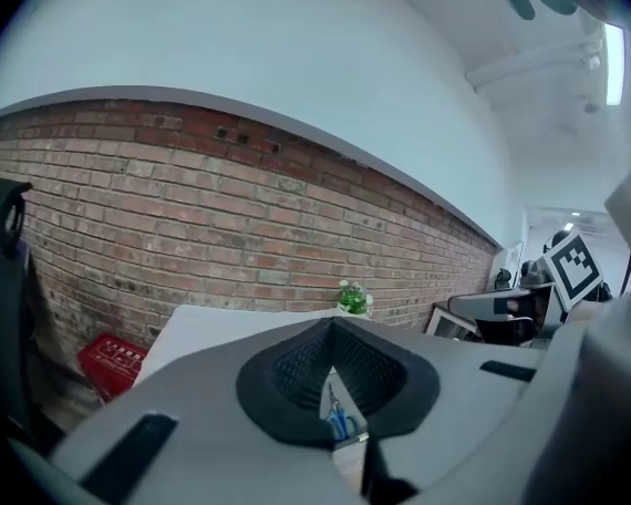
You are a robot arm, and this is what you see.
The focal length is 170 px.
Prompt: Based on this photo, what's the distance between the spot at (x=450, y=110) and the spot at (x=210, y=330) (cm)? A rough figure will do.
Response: 163cm

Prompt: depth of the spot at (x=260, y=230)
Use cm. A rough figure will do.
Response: 58cm

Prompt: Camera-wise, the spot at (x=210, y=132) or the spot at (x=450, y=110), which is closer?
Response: the spot at (x=210, y=132)

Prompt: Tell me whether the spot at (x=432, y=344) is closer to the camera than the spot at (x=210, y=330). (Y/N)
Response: Y

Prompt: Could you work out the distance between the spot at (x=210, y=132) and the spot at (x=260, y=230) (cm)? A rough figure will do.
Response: 39cm

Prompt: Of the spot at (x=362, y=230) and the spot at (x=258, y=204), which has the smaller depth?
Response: the spot at (x=258, y=204)

